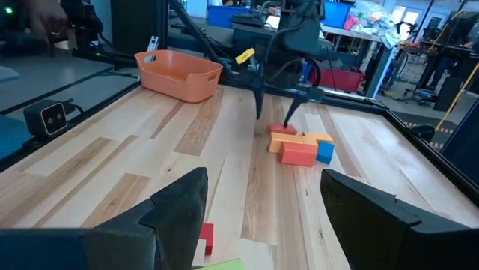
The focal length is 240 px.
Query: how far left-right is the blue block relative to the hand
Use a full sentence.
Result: To line the gripper up with the blue block, it needs to move 0.147 metres to the right.
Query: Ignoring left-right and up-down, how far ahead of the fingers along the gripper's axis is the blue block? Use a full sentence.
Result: Along the gripper's pointing direction, the blue block lies ahead of the fingertips by 0.334 metres.
